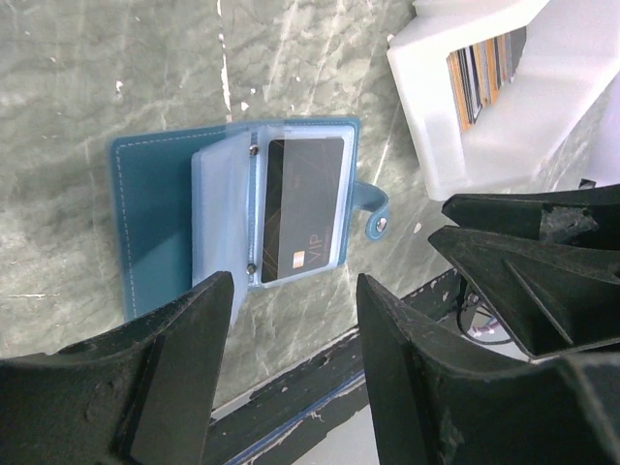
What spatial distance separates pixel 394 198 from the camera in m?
0.301

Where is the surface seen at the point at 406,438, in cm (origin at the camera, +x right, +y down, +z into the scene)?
(2.0, 4.1, 7.6)

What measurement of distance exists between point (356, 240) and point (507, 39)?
0.191 metres

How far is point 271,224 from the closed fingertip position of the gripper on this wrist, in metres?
0.076

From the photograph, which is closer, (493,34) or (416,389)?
(416,389)

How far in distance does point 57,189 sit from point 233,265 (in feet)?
0.281

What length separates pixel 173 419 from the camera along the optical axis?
88 mm

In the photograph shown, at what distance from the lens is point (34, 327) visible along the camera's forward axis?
16.7 cm

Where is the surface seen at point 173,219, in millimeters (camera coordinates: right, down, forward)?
(-64, -7, 181)

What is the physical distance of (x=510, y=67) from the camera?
0.297m

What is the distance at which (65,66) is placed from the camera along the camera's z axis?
0.141 metres

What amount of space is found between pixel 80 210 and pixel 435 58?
0.190 meters

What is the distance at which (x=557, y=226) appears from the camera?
0.621ft

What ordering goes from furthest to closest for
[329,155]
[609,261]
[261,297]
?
[261,297], [329,155], [609,261]

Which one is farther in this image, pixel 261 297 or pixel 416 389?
pixel 261 297

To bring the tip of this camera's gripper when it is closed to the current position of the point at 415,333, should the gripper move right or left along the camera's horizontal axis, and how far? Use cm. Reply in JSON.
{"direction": "right", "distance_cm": 2.3}

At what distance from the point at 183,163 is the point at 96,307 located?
82 millimetres

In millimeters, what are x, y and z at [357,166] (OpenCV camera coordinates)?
(33, -47, 260)

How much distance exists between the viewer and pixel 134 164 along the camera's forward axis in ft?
0.547

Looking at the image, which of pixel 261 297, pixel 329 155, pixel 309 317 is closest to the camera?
pixel 329 155

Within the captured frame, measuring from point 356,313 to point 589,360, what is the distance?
29.8 cm

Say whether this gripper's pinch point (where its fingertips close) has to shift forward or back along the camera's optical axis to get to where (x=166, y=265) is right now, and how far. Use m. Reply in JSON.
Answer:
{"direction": "forward", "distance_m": 0.040}

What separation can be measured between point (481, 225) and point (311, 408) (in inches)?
8.60

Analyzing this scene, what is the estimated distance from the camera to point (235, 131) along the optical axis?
19.3 cm

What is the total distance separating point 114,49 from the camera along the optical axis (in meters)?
0.148

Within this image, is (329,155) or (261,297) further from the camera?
(261,297)

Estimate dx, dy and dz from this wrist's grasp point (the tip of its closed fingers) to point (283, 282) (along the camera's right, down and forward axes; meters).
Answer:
(-0.018, 0.012, 0.094)
